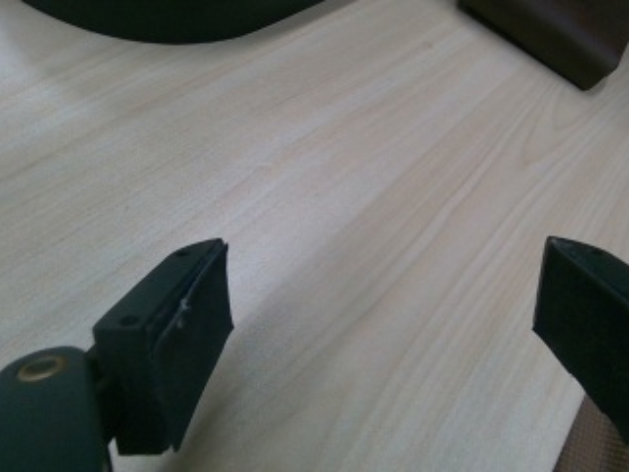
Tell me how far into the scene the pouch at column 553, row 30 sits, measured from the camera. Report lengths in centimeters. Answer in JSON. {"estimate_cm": 23.2}
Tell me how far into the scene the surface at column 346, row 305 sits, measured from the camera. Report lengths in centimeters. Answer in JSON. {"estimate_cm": 14.7}
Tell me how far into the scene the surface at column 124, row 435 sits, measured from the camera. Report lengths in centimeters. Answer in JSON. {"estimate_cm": 6.9}
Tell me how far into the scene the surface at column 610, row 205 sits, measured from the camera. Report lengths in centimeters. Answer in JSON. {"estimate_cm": 20.4}
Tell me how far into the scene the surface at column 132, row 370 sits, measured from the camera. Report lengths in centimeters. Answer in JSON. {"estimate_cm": 6.6}
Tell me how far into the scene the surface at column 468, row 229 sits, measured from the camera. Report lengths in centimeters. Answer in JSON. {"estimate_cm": 17.5}
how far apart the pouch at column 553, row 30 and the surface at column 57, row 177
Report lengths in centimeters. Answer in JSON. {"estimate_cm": 25.6}
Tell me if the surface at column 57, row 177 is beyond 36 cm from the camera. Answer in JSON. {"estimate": false}
